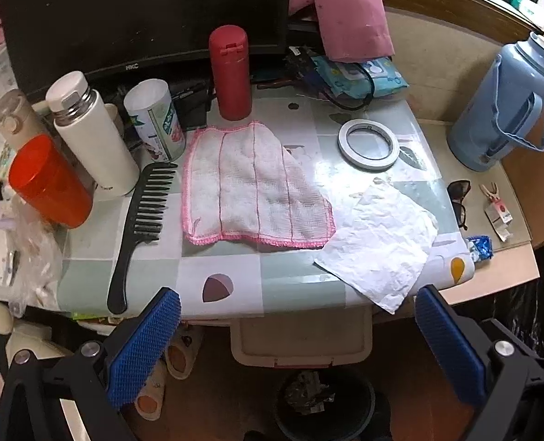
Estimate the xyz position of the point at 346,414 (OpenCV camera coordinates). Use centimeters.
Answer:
(20.9, 59.0, 68.9)

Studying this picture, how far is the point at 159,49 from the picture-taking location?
354 millimetres

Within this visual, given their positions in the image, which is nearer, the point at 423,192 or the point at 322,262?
the point at 322,262

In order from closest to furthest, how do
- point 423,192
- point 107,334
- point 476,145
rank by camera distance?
point 423,192, point 476,145, point 107,334

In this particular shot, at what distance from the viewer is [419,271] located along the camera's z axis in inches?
12.61

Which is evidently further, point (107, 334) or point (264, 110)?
point (107, 334)

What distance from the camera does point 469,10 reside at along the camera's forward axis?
358 millimetres

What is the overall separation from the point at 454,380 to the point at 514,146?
604 millimetres

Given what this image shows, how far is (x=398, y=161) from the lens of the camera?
40.9cm

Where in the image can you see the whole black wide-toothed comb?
(141,227)

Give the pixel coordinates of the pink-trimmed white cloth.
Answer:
[253, 190]

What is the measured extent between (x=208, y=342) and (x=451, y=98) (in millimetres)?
1111

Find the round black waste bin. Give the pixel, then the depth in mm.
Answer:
(325, 408), 797 mm

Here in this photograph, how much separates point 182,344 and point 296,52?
0.917m

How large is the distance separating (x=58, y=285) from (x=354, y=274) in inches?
16.24

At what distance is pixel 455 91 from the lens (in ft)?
1.911

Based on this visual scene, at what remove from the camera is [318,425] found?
695mm

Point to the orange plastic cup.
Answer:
(49, 185)

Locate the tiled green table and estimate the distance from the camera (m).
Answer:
(226, 273), 0.334 m

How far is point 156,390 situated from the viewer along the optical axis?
0.805m

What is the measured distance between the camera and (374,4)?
1.042 feet

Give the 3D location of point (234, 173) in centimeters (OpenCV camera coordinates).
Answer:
(-5.3, -6.6, 39.5)
